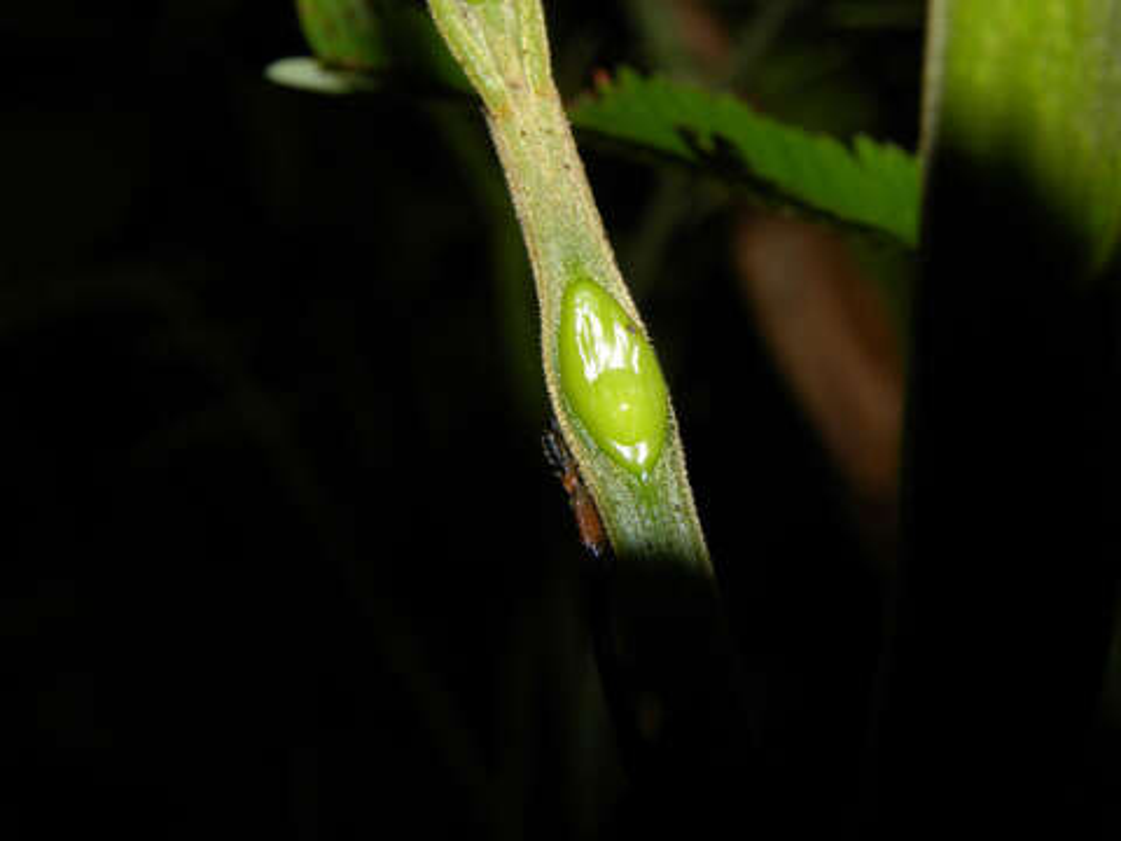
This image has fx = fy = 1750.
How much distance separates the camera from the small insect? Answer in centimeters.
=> 3.7
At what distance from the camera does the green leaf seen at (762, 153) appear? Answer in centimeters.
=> 5.7
